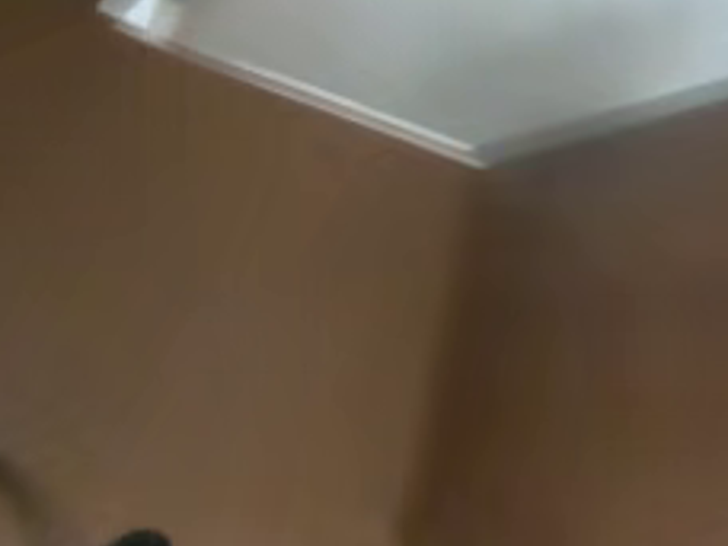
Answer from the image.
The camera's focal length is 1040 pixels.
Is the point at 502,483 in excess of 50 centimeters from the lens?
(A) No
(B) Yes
B
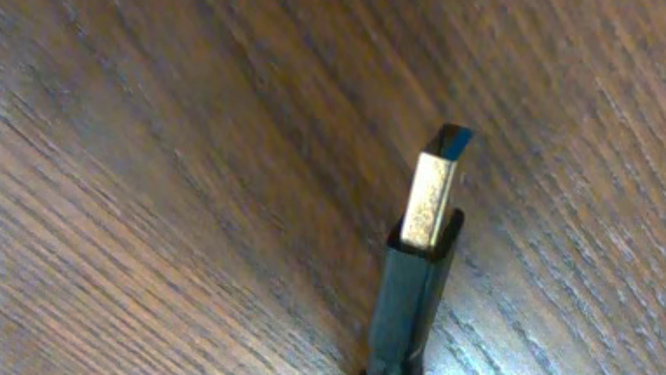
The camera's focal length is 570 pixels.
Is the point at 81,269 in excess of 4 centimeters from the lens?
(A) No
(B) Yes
B
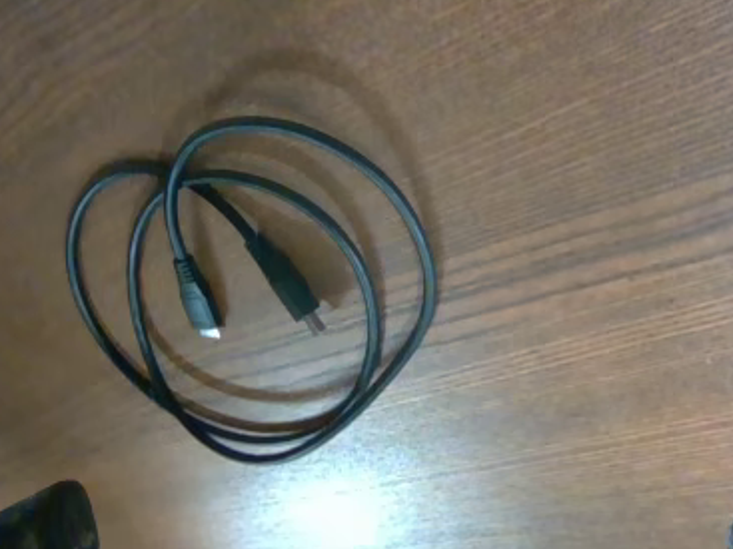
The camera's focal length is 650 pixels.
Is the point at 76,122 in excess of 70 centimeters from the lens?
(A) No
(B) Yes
A
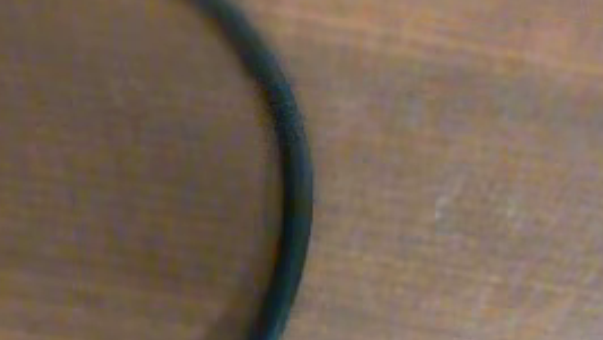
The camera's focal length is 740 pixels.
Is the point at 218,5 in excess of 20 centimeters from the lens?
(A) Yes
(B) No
B
